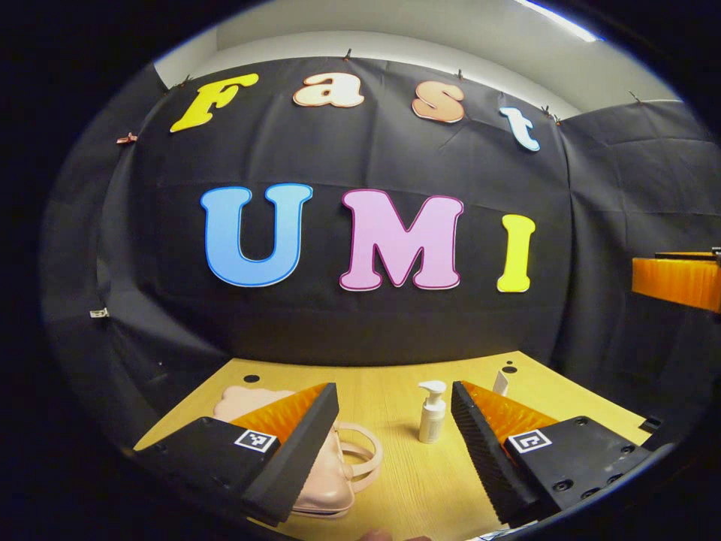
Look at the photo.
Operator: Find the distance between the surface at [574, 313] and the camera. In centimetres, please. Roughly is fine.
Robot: 73 cm
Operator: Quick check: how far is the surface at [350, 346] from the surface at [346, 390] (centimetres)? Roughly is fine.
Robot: 17 cm
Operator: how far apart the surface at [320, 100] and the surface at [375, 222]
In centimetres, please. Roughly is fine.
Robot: 60 cm
